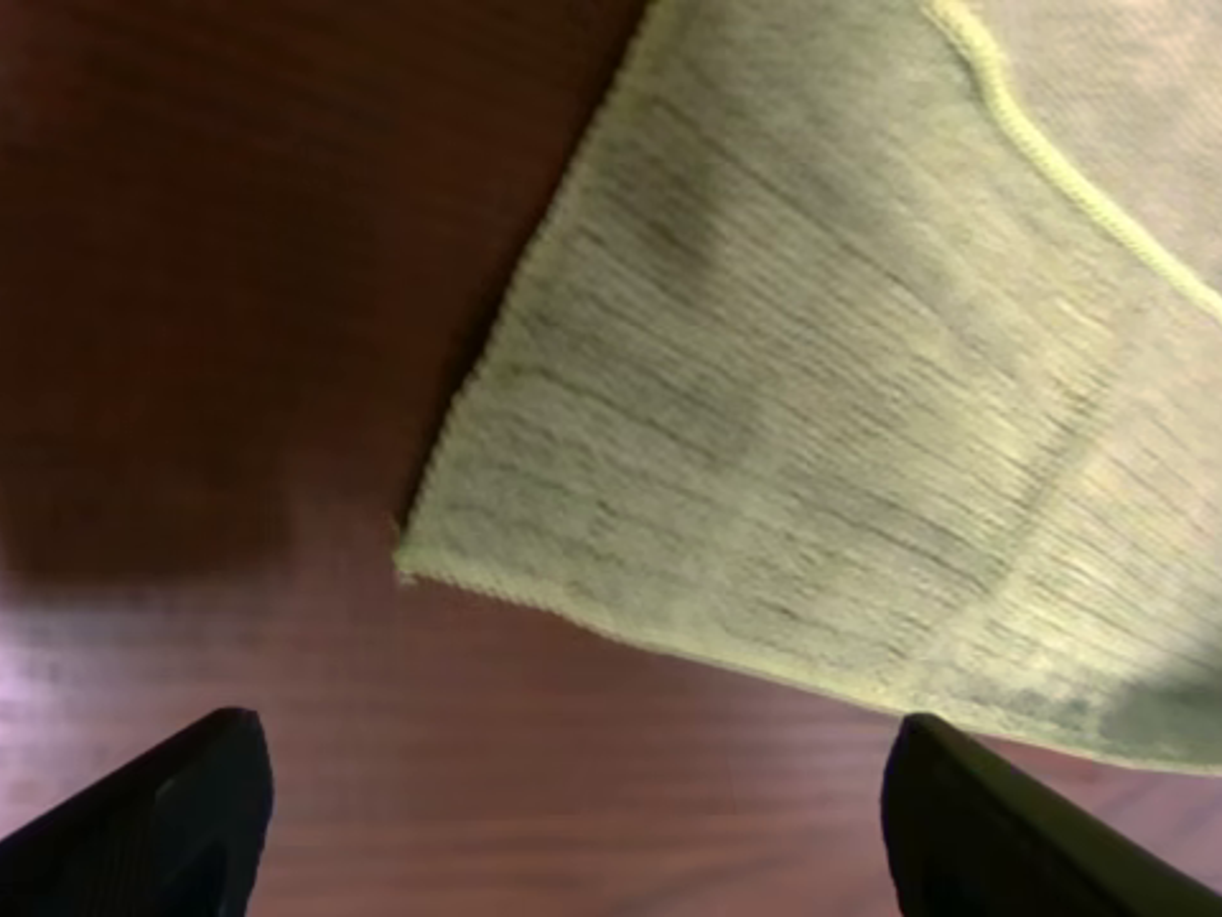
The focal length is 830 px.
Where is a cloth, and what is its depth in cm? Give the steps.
Location: (864, 444)
Edge pixels: (839, 693), (994, 110)
Apparent size = sqrt((994 - 839)**2 + (693 - 110)**2) = 603 px
Actual size ~ 13.1 cm
Depth = focal length * actual size / apparent size = 830 * 13.1 / 603 = 18.0 cm
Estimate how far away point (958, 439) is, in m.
0.186
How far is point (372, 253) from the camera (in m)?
0.114
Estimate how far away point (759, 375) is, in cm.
15.5
